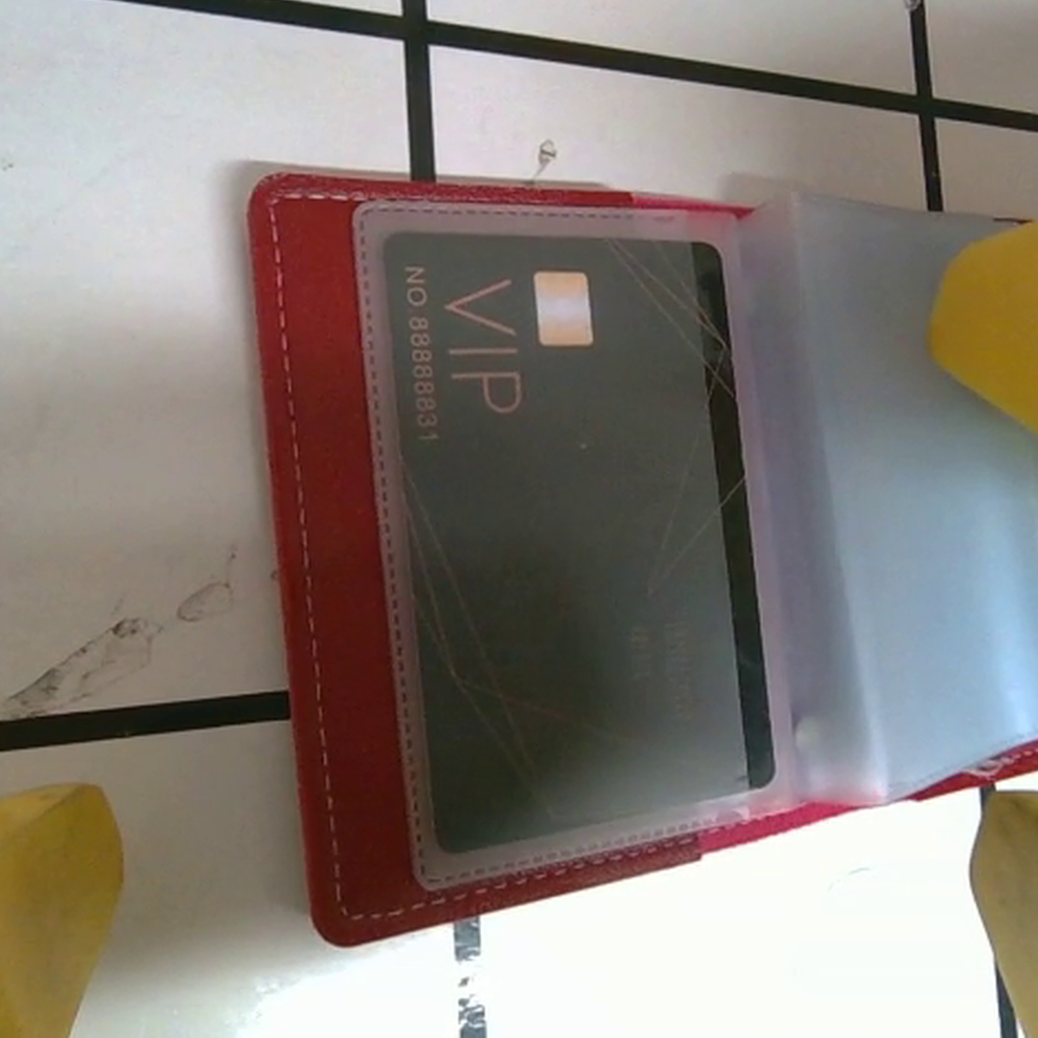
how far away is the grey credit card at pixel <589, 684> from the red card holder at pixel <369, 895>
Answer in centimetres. 4.2
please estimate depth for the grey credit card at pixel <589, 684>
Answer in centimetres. 12.7
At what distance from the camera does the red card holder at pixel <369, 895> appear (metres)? 0.117
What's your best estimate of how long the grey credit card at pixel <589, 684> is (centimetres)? 8.7
